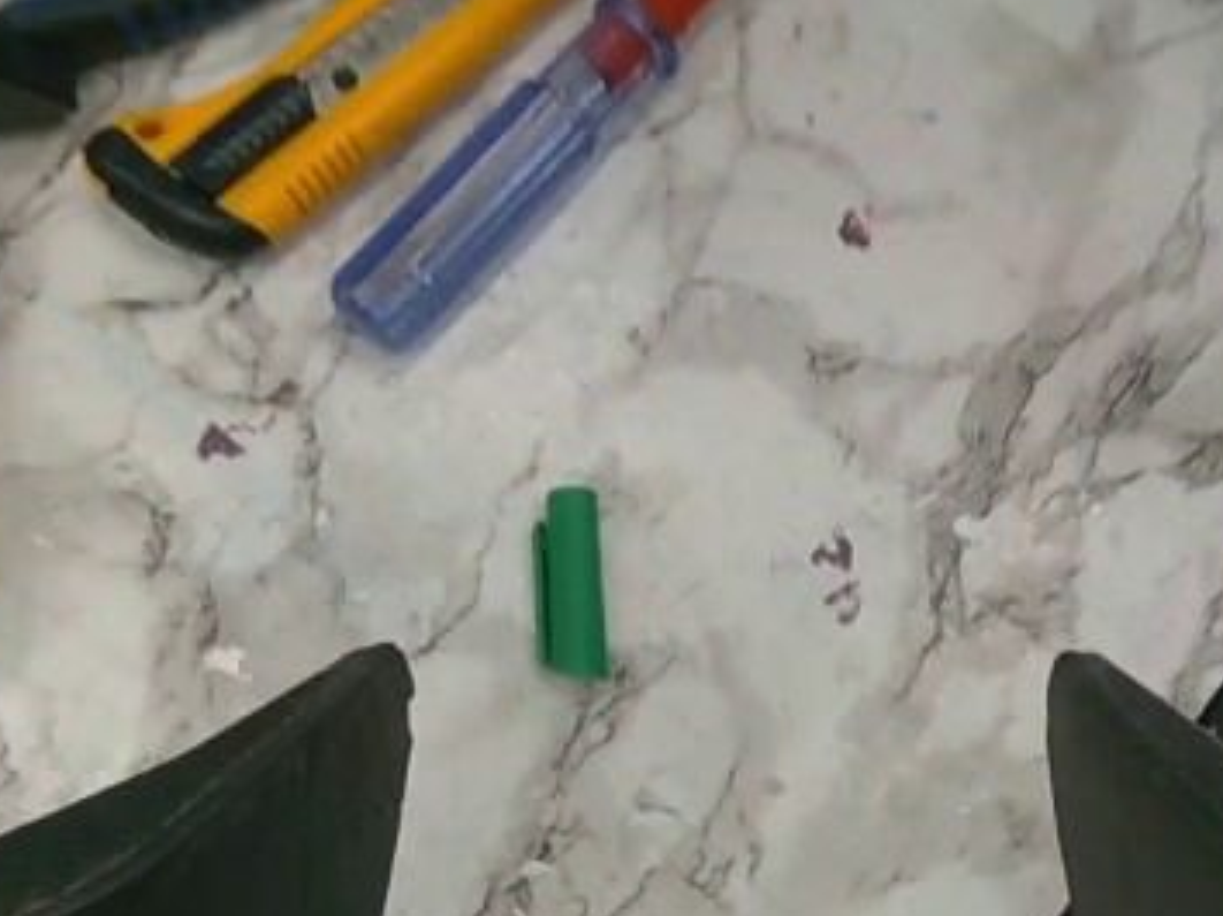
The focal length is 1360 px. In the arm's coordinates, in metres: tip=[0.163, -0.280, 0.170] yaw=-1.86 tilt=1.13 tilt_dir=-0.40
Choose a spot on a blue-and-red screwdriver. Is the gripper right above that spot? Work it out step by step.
Blue-and-red screwdriver: at (488, 198)
Spot straight below the gripper: (592, 762)
Offset right in the image ≈ -0.028 m
Offset up in the image ≈ 0.117 m
Image right, in the arm's axes = (cos(yaw), sin(yaw)) = (cos(-1.86), sin(-1.86)) = (-0.285, -0.958)
Image up, in the arm's axes = (-sin(yaw), cos(yaw)) = (0.958, -0.285)
Move = offset right × image right + offset up × image up = -0.028 × (-0.285, -0.958) + 0.117 × (0.958, -0.285) = (0.120, -0.007) m
New position = tip + move = (0.163, -0.280) + (0.120, -0.007) = (0.283, -0.287) m
Distance to move = √(0.120² + (-0.007)²) = 0.120 m
Lined up (within 0.02 m)? 0.120 ≥ 0.02, so no
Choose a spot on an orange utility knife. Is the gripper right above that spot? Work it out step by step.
Orange utility knife: at (219, 174)
Spot straight below the gripper: (592, 762)
Offset right in the image ≈ -0.082 m
Offset up in the image ≈ 0.115 m
Image right, in the arm's axes = (cos(yaw), sin(yaw)) = (cos(-1.86), sin(-1.86)) = (-0.285, -0.958)
Image up, in the arm's axes = (-sin(yaw), cos(yaw)) = (0.958, -0.285)
Move = offset right × image right + offset up × image up = -0.082 × (-0.285, -0.958) + 0.115 × (0.958, -0.285) = (0.134, 0.046) m
New position = tip + move = (0.163, -0.280) + (0.134, 0.046) = (0.297, -0.234) m
Distance to move = √(0.134² + 0.046²) = 0.142 m
Lined up (within 0.02 m)? 0.142 ≥ 0.02, so no
